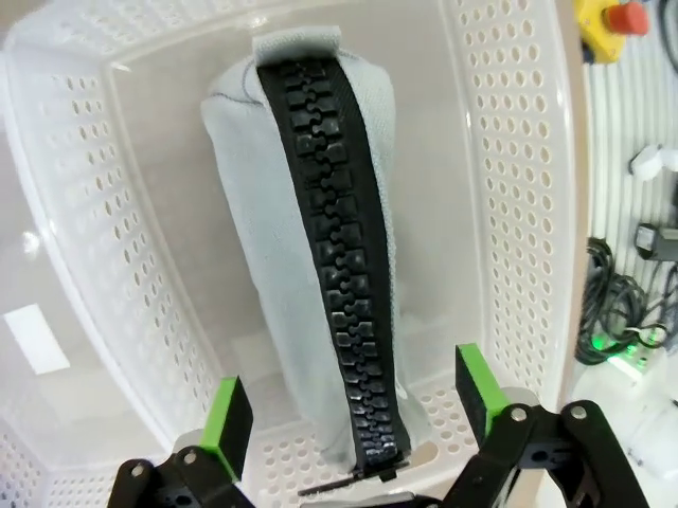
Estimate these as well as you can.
the depth at the pouch seen at 255,264, in millimeters? Format: JSON
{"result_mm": 194}
Compute the depth of pixel 259,213 in camera coordinates. In millimeters, please. Format: JSON
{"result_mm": 176}
What's the distance from my viewpoint to pixel 636,318, in millimeters? Format: JSON
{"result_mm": 459}
How far back from the lens is the basket walls seen at 510,159, in millimeters? Format: JSON
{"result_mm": 183}
Estimate the distance between the camera and pixel 659,148. In millimeters, please. Format: JSON
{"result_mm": 372}
How much extra depth does pixel 246,201 have over pixel 136,399, in millimeters? Format: JSON
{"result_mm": 30}
depth check: pixel 13,215 beyond pixel 375,404? Format: JSON
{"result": true}
Now find how far the pouch seen at 255,264 is from the basket walls seen at 510,159. In millimeters, please. Format: JSON
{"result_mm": 143}
